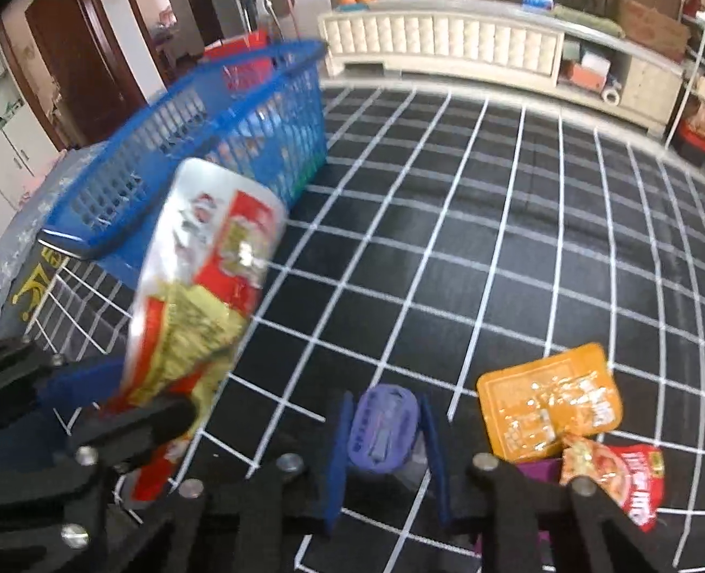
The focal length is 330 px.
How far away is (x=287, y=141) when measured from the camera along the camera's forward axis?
26.1cm

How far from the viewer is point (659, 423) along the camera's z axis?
0.141 meters

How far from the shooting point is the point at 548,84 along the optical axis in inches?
42.99

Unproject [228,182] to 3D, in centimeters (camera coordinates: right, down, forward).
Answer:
(-5.1, -4.2, 12.3)

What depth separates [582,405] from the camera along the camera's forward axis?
161mm

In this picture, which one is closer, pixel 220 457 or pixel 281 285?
pixel 220 457

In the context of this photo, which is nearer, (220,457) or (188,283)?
(188,283)

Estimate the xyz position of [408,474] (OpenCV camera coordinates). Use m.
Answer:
(0.030, 0.108, 0.168)

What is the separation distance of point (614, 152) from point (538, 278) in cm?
25.9

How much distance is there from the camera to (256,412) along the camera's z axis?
0.207 metres

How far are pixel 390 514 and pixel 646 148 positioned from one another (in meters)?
1.625

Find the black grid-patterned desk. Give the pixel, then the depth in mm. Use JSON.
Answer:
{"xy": [493, 227], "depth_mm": 255}

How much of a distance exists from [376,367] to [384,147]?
244mm

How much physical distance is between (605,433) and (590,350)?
5.9 cm

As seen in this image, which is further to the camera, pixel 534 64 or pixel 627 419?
pixel 534 64

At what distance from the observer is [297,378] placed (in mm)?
215

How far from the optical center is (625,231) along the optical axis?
0.230 metres

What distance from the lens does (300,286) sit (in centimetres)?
25.7

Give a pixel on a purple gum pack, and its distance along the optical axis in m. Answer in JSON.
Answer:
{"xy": [381, 427], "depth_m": 0.103}
